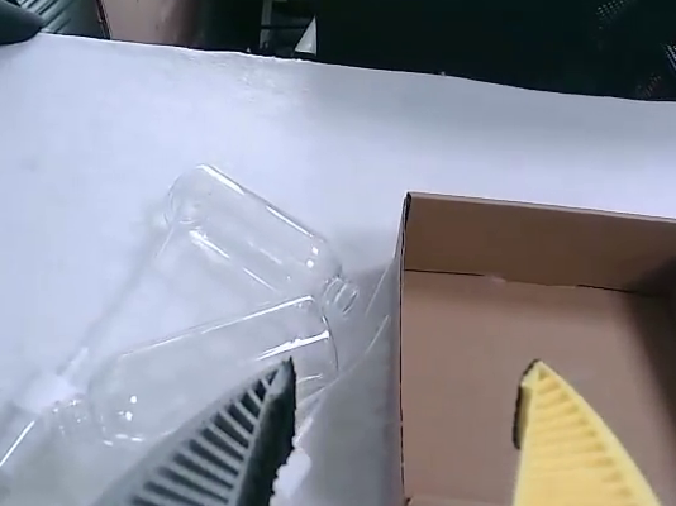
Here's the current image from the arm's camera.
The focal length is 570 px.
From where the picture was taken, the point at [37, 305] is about 10.8 inches away.
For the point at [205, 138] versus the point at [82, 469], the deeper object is the point at [205, 138].
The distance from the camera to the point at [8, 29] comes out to 16.7 inches.
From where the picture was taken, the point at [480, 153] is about 15.2 inches away.
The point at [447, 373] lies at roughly 10.3 inches from the camera.
